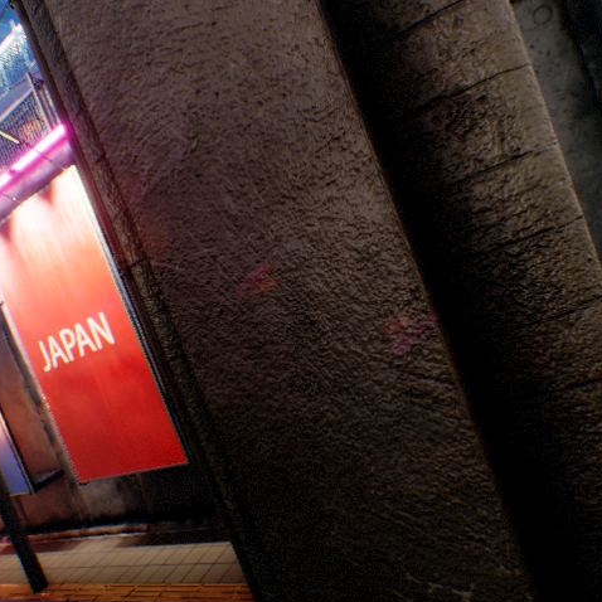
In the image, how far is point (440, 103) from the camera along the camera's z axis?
79.1 inches

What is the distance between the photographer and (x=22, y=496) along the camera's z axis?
9301mm

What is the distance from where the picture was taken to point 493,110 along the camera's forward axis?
76.2 inches

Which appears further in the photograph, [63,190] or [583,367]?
[63,190]

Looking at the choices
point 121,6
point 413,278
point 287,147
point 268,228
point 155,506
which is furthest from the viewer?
point 155,506

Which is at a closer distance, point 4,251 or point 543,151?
point 543,151

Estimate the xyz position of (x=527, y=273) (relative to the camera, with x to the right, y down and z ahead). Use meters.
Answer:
(1.15, -0.14, 1.99)

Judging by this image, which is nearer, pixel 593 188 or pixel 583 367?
pixel 583 367

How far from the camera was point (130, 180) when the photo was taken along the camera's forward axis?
2503 millimetres

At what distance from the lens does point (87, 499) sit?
8222 millimetres

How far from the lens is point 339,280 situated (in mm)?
2026

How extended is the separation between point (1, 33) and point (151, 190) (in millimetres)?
46764

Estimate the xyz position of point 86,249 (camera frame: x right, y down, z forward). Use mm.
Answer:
(-2989, -718, 5827)

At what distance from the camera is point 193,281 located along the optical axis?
2.44 metres

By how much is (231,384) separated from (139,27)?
2068 mm

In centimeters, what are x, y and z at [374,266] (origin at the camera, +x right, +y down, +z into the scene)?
(36, -17, 193)

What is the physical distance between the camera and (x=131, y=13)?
2262 millimetres

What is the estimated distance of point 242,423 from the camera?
249cm

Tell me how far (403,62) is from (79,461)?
750 cm

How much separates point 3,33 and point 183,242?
155ft

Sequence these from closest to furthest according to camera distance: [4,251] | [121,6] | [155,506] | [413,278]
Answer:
[413,278] → [121,6] → [4,251] → [155,506]

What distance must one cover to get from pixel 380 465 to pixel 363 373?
20.3 inches

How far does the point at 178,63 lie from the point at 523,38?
131 inches
